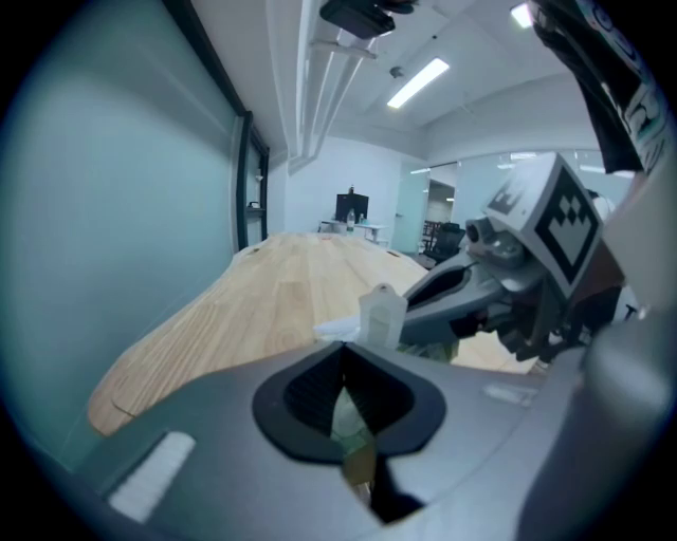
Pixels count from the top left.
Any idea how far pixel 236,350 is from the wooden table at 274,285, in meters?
Estimated: 0.205 m.
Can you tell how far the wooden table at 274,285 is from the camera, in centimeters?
37.4 cm, roughly.
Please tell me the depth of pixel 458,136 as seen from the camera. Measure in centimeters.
Close to 233.7 cm.
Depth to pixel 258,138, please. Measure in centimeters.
129.2 cm.
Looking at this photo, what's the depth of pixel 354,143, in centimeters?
286.2 cm or so.
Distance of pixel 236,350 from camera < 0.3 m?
yes
